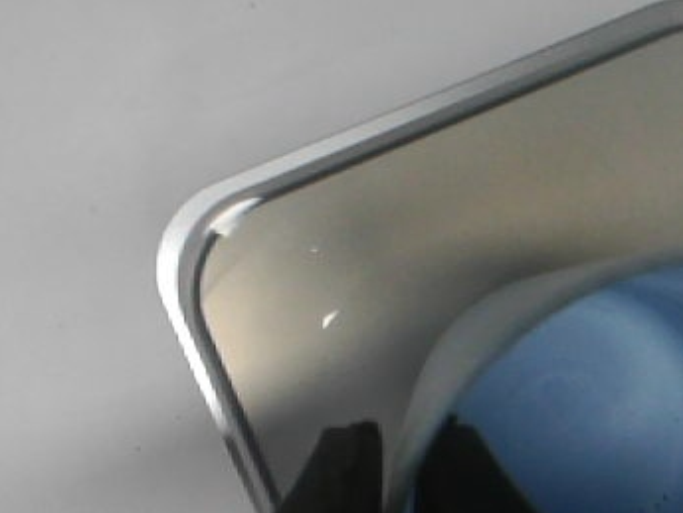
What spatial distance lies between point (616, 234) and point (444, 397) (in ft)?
0.178

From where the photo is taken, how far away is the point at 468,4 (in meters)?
0.232

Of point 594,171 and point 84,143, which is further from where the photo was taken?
point 84,143

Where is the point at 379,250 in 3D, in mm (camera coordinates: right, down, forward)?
(8, -1, 193)

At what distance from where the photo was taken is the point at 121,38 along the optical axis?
0.227 metres

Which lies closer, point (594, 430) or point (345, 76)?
point (594, 430)

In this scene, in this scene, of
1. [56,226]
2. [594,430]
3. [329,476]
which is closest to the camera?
[329,476]

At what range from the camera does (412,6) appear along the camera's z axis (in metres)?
0.231

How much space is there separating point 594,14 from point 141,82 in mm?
110

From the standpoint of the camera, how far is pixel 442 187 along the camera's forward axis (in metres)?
0.194

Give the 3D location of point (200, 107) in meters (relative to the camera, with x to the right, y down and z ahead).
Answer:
(-0.032, -0.034, 0.227)

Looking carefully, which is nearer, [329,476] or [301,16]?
[329,476]

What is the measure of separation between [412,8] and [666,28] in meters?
0.060

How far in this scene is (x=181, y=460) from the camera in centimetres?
22.5

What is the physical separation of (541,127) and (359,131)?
38 mm

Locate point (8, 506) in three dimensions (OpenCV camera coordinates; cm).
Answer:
(-7.4, 5.6, 22.1)

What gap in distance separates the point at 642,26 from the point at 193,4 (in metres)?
0.101

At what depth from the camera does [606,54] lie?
20.1 cm

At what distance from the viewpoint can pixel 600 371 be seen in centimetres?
19.0

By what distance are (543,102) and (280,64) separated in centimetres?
6.5

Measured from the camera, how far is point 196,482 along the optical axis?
225 millimetres

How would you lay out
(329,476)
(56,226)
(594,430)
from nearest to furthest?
(329,476), (594,430), (56,226)

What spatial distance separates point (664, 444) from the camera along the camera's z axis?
0.186m
